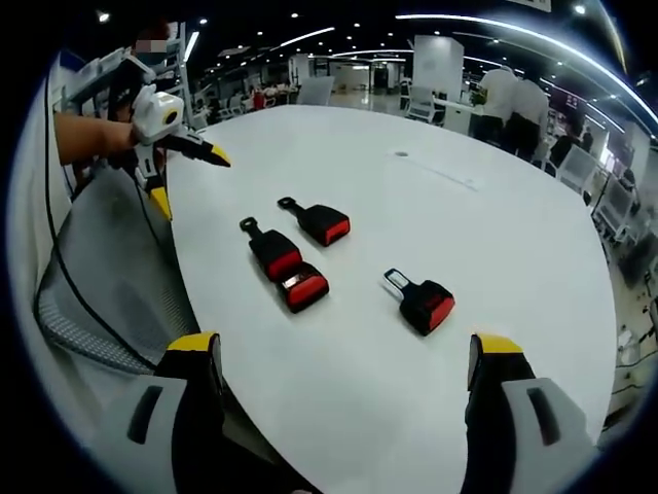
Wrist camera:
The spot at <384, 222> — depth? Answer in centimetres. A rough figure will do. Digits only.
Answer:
38
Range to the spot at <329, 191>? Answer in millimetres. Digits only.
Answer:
451
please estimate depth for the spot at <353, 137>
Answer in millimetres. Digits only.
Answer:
717
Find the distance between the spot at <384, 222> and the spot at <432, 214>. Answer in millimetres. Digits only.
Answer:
109
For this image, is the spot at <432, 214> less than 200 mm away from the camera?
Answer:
No.
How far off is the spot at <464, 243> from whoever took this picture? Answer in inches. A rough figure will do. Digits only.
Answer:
13
